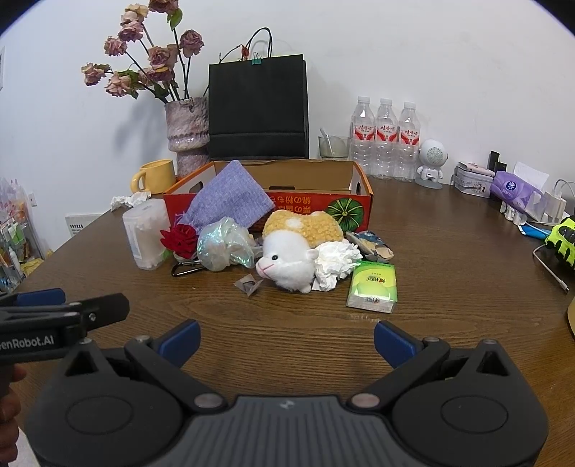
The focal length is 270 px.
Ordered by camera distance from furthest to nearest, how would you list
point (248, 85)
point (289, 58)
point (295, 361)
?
point (248, 85) > point (289, 58) > point (295, 361)

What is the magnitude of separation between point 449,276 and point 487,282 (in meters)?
0.07

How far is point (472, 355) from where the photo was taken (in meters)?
0.07

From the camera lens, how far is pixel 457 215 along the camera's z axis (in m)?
0.50

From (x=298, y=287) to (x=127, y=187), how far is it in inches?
37.07

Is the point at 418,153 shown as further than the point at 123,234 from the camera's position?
Yes

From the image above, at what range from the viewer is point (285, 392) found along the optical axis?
199 mm

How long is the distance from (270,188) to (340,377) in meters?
0.49

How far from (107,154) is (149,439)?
115.0cm

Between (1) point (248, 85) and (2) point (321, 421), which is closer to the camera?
(2) point (321, 421)

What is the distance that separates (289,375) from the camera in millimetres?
212

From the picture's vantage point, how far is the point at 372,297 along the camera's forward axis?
26.3 centimetres

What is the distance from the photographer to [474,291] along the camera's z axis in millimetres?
288

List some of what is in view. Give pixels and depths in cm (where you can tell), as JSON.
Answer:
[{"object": "green tissue pack", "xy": [374, 286], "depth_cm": 27.5}, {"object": "black carabiner", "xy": [185, 268], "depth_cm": 34.5}, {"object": "orange cardboard box", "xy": [354, 172]}, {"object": "crumpled plastic bag", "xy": [225, 248], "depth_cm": 31.0}, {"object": "plush toy", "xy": [295, 252], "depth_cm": 28.9}, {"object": "purple cloth pouch", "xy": [230, 203], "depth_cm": 37.4}]

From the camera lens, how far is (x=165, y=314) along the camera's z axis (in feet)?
0.90

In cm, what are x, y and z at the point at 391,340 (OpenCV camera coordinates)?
(4.7, 3.7, 11.2)

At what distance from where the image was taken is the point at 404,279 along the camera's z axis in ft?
1.04

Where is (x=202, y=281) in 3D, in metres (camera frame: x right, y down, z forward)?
(-0.107, 0.029, 0.324)
